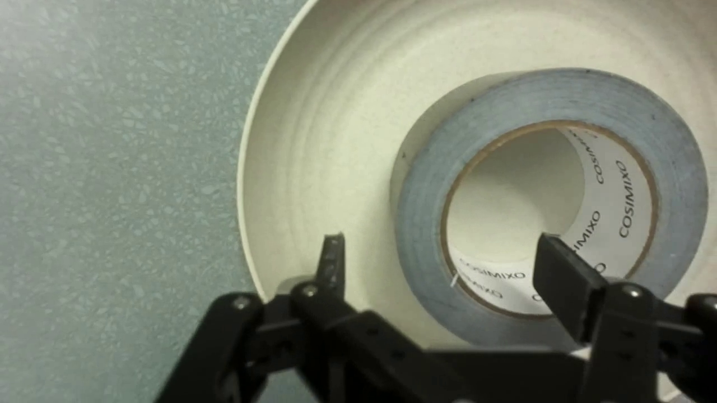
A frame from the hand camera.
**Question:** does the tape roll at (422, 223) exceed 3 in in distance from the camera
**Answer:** yes

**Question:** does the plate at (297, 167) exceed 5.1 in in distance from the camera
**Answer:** yes

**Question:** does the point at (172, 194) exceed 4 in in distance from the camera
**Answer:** yes

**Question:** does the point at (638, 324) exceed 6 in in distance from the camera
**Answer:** no

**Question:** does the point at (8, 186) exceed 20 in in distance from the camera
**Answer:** no

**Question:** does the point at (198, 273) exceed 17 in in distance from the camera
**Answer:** no

